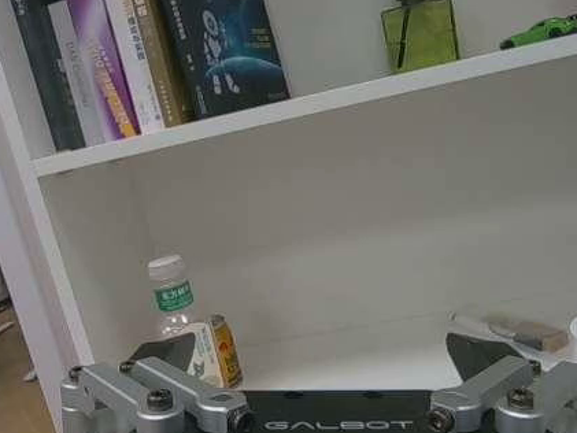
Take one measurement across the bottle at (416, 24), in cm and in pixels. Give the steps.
Actual span ≈ 8.7 cm
Edges: (383, 30), (454, 18)
Span in pixels = sqrt((454 - 383)^2 + (30 - 18)^2) = 72 px
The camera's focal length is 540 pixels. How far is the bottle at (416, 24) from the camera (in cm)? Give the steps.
Distance from the camera = focal length * actual span / span in pixels = 540 * 8.7 / 72 = 65.2 cm
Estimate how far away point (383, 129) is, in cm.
74.2
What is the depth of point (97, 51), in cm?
59.0
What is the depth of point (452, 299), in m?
0.781
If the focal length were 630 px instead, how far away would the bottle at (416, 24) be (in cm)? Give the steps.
Distance from the camera = focal length * actual span / span in pixels = 630 * 8.7 / 72 = 76.1 cm
